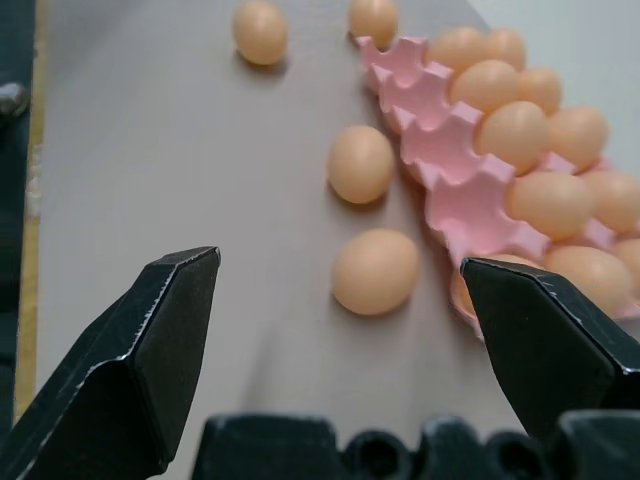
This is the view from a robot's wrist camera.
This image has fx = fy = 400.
the depth at the surface at (326, 276)? ~20.4 cm
If I drew a straight line from the surface at (514, 273) to the surface at (370, 215), how long would it be? ~15.5 cm
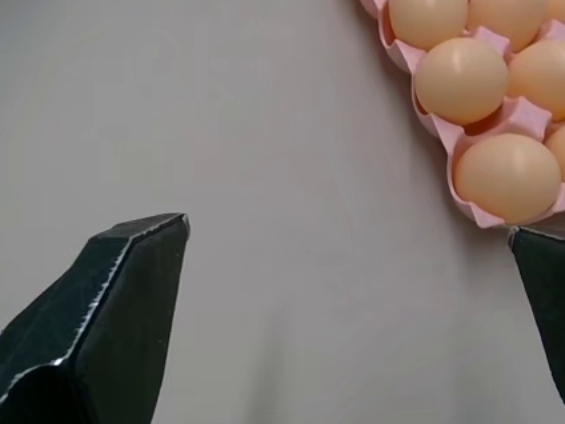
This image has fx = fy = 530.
the depth at the surface at (140, 268)? ~7.7 cm
If I drew a straight line from the surface at (545, 335) to the surface at (379, 200), how long would it be? ~15.3 cm
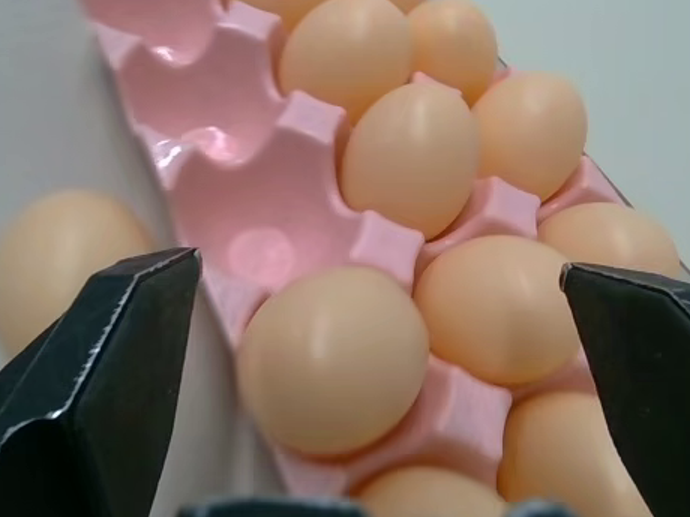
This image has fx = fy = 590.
the depth at the surface at (648, 307)? ~7.8 cm
If I drew a straight line from the surface at (450, 280) to the surface at (147, 433), how long would it be? ~9.1 cm
